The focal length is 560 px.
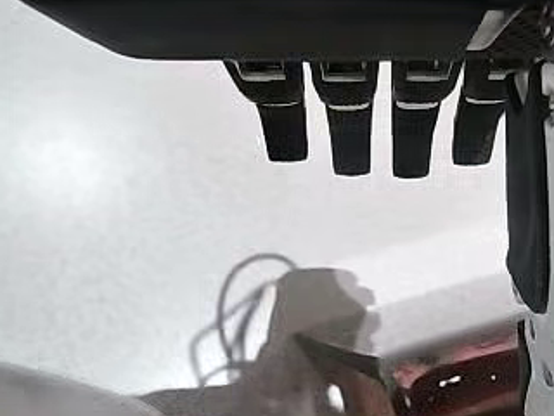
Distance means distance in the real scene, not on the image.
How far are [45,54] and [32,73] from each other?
0.083ft

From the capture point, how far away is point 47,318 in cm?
54.1

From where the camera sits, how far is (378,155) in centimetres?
59.5

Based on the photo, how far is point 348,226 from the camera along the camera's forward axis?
56.8cm

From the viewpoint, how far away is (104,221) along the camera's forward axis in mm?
573

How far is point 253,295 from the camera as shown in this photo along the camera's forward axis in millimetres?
545

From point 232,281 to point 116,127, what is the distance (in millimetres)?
200

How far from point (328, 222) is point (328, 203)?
2.1cm

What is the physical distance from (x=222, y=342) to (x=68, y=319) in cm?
13.5

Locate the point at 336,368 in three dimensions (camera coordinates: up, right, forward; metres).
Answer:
(-0.150, 0.055, 0.520)

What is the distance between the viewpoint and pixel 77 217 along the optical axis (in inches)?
22.63

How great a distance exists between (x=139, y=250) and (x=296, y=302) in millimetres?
156

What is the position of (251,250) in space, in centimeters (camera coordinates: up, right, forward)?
(-4.2, -2.3, 56.1)

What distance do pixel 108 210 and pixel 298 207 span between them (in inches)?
7.08

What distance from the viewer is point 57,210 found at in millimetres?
577

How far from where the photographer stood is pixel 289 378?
518mm

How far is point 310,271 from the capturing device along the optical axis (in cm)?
55.3

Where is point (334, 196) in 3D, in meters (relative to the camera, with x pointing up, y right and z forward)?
(0.011, 0.060, 0.580)
